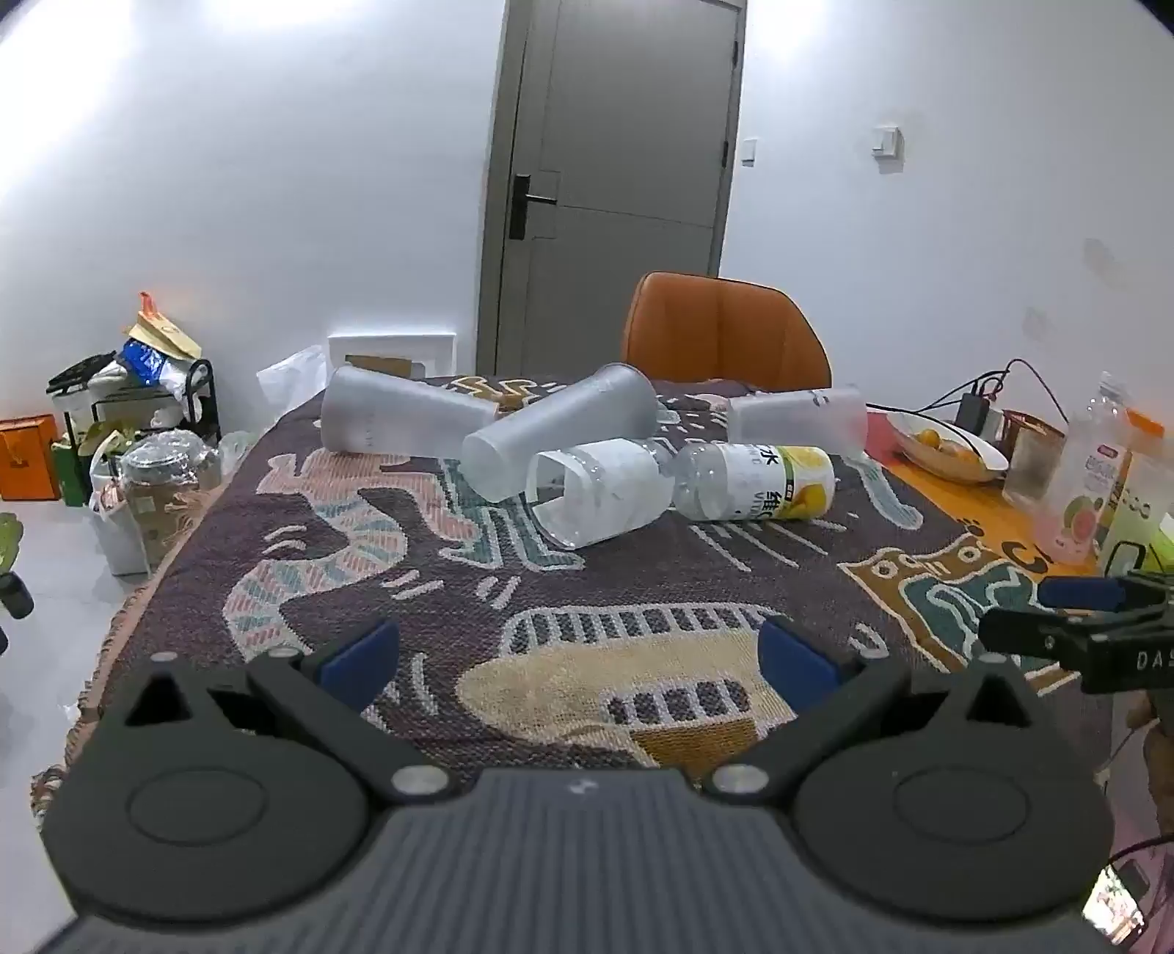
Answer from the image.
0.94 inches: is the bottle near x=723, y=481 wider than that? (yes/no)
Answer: Yes
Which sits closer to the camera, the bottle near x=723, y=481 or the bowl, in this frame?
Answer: The bottle
